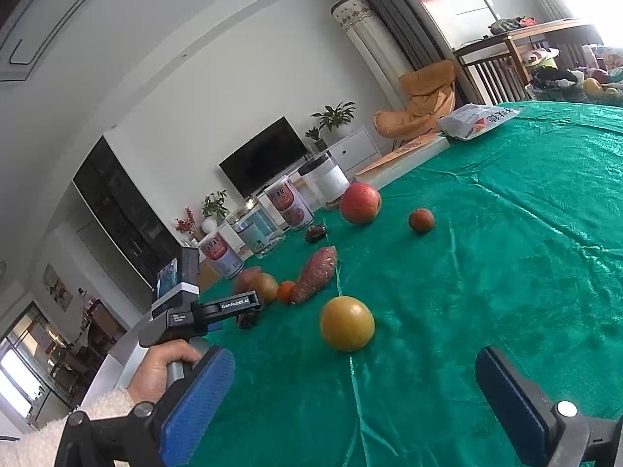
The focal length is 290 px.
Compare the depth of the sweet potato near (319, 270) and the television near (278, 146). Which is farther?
The television
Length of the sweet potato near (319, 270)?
Roughly 0.09 m
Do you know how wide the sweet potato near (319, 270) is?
Roughly 0.04 m
